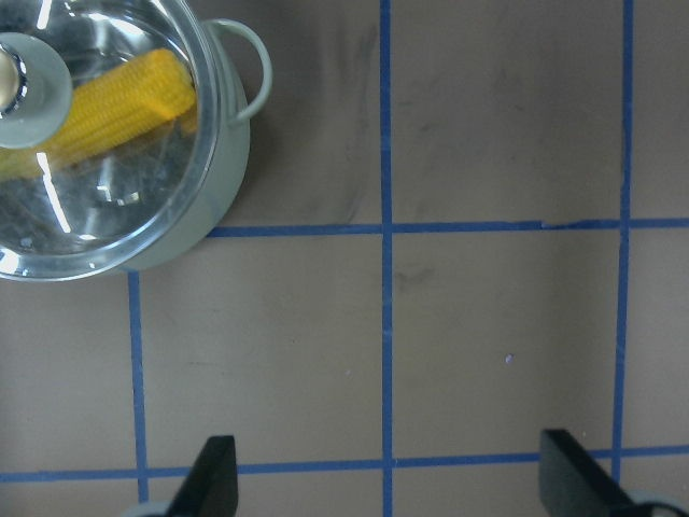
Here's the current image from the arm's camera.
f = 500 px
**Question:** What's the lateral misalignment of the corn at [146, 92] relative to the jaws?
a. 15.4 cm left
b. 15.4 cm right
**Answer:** a

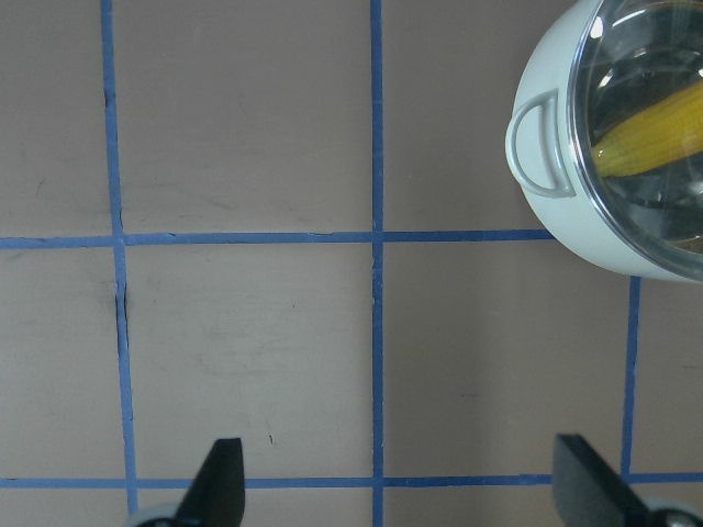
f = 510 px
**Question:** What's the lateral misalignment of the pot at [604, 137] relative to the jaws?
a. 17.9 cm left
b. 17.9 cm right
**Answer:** b

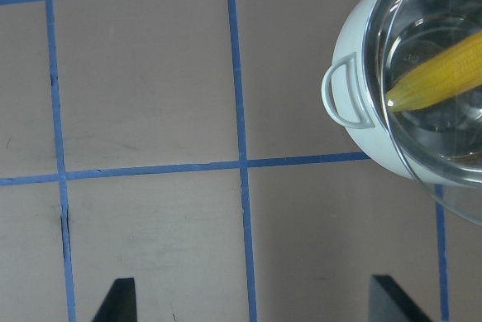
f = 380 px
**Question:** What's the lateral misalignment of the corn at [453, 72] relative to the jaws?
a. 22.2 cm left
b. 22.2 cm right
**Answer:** b

